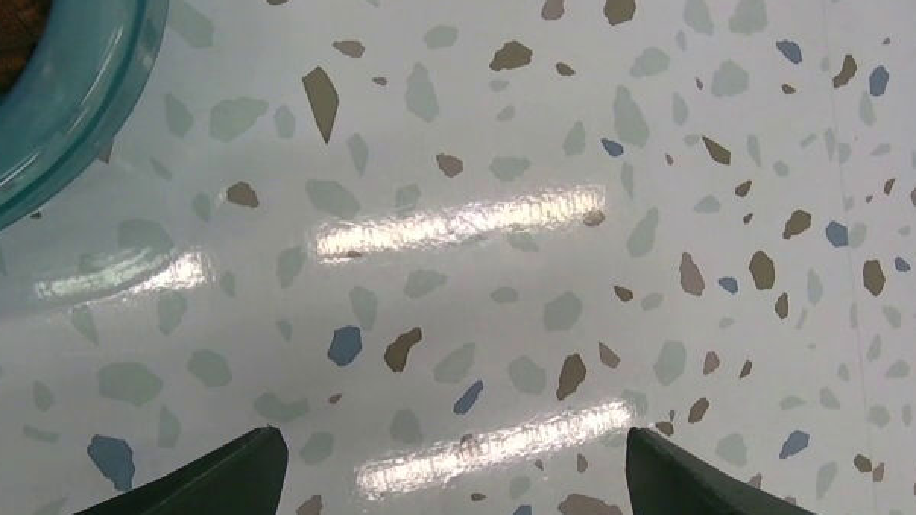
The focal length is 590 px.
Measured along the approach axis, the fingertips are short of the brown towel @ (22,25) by 4.0 in.
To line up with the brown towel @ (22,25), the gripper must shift left.
